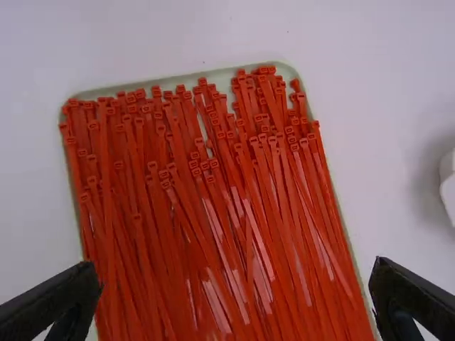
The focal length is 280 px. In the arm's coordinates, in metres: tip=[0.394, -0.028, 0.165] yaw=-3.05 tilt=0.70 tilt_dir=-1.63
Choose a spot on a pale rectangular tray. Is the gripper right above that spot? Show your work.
Pale rectangular tray: at (227, 74)
Where the gripper would land: (211, 250)
Offset right in the image ≈ 0.016 m
Offset up in the image ≈ 0.192 m
Image right, in the arm's axes = (cos(yaw), sin(yaw)) = (cos(-3.05), sin(-3.05)) = (-0.996, -0.091)
Image up, in the arm's axes = (-sin(yaw), cos(yaw)) = (0.091, -0.996)
Move = offset right × image right + offset up × image up = 0.016 × (-0.996, -0.091) + 0.192 × (0.091, -0.996) = (0.002, -0.193) m
Target = tip + move = (0.394, -0.028) + (0.002, -0.193) = (0.396, -0.221) m
Length of the move = √(0.002² + (-0.193)²) = 0.193 m
Lined up (within 0.02 m)? 0.193 ≥ 0.02, so no
